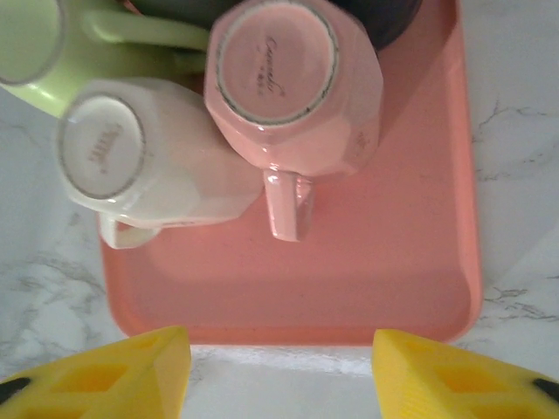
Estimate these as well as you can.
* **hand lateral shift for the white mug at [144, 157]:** left by 0.06 meters
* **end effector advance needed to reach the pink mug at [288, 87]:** 0.06 meters
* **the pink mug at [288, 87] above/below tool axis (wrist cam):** up by 0.06 meters
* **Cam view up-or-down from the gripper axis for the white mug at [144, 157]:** up
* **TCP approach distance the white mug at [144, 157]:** 0.07 meters
